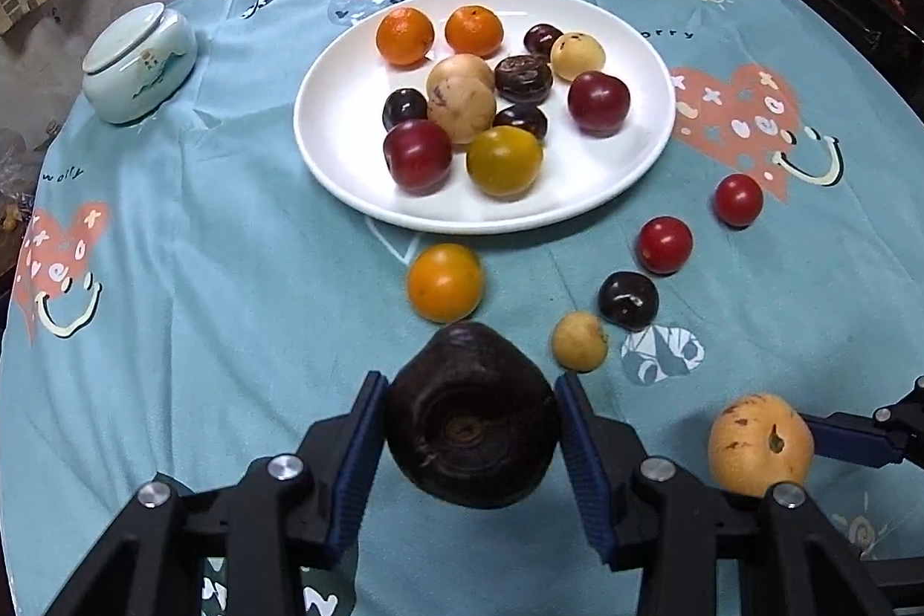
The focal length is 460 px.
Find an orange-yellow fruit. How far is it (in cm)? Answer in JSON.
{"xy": [446, 282], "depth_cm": 21.5}
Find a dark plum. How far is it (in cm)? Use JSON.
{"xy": [628, 301], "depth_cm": 21.4}
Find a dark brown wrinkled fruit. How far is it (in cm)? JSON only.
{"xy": [474, 426], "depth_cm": 10.7}
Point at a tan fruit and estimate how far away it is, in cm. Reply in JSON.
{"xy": [760, 444], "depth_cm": 12.8}
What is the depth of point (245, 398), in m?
0.217
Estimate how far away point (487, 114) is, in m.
0.259
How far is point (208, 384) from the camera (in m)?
0.221
